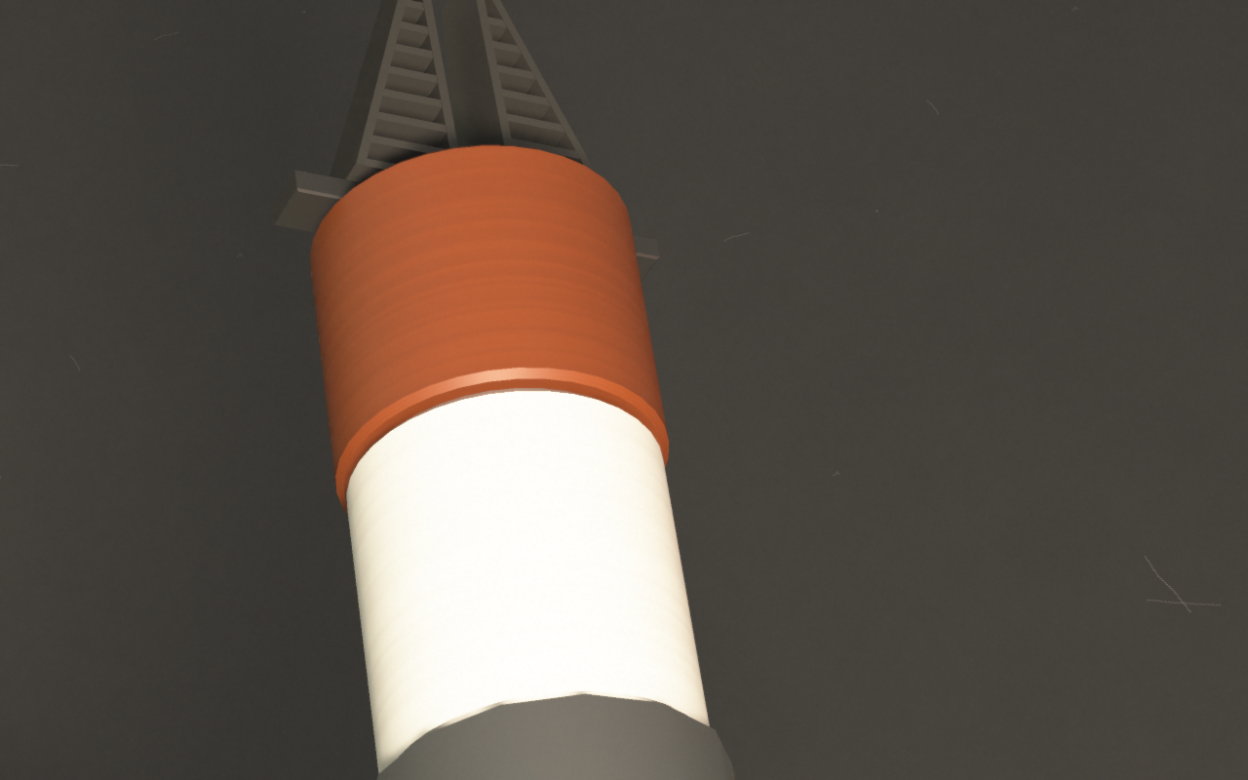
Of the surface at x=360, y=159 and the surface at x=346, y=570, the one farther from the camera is the surface at x=346, y=570.
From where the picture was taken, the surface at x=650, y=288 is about 2.1 meters away.
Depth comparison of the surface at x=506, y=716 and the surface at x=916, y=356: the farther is the surface at x=916, y=356.
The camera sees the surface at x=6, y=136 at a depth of 2.2 meters.
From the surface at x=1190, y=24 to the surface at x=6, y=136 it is 0.6 meters.
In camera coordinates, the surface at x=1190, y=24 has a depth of 2.2 meters.
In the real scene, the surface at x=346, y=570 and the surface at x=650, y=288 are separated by 0.2 meters, point to point.
